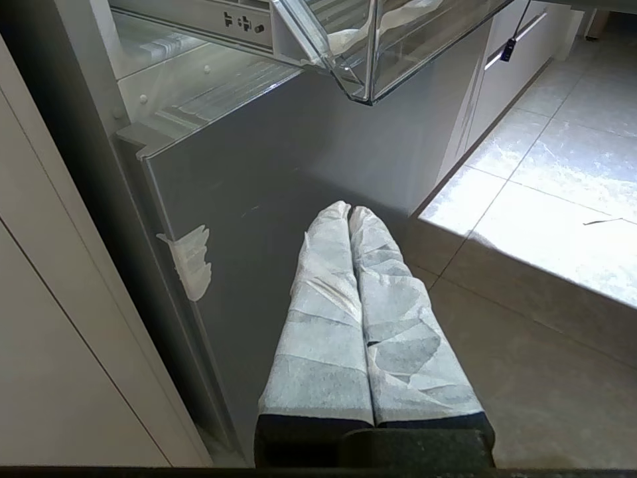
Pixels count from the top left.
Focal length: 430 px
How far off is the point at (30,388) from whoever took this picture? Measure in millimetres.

392 millimeters.

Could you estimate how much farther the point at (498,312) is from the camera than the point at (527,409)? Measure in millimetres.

158 millimeters.

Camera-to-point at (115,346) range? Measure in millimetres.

472 millimeters.

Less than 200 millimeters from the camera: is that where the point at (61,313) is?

Nope.

